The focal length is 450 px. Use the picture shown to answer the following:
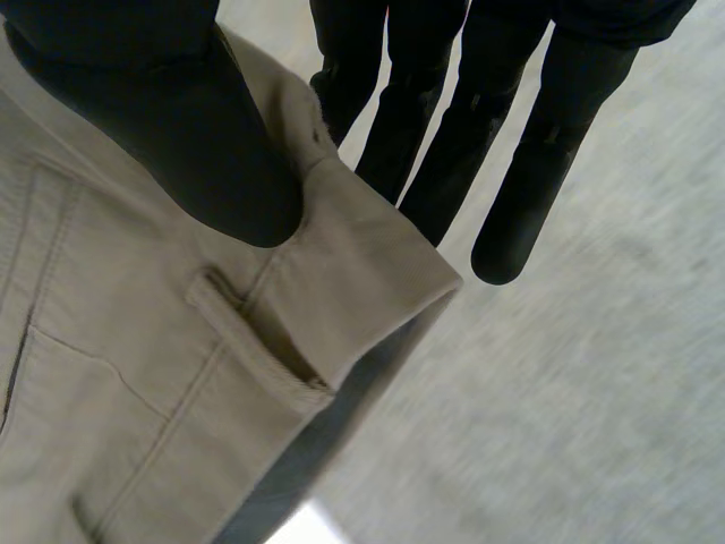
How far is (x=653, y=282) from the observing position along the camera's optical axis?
1.805 ft

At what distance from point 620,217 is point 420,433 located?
0.390 meters

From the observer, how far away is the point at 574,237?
583 millimetres

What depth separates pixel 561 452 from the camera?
1.857ft

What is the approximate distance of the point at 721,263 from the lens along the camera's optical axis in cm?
52.9

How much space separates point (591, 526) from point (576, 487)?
0.047 meters

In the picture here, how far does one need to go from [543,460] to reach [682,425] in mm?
166

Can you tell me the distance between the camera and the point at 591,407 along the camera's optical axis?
22.03 inches

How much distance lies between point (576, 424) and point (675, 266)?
23.1cm

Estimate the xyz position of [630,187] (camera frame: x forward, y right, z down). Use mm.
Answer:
(568, 349, -103)

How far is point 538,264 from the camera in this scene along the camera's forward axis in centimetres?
59.4

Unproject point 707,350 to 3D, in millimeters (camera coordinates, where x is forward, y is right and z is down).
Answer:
(526, 415, 98)

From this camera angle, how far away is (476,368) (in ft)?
1.989

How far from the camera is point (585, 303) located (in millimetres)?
573

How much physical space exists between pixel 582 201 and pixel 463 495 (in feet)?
1.387

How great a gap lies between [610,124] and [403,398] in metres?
0.461

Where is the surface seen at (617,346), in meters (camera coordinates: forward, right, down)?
(0.557, 0.326, 0.098)

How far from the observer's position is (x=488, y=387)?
0.600m
